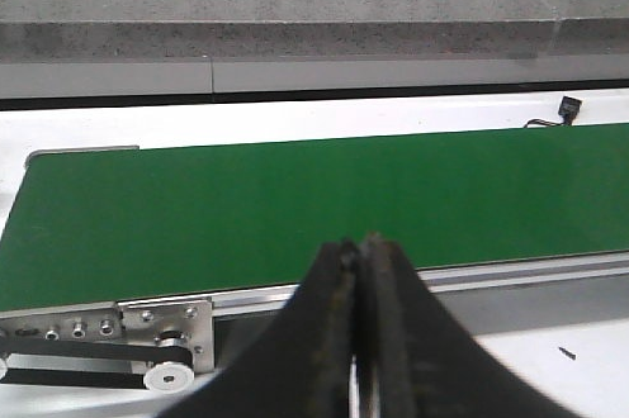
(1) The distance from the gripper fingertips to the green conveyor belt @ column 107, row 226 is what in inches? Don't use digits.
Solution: thirteen inches
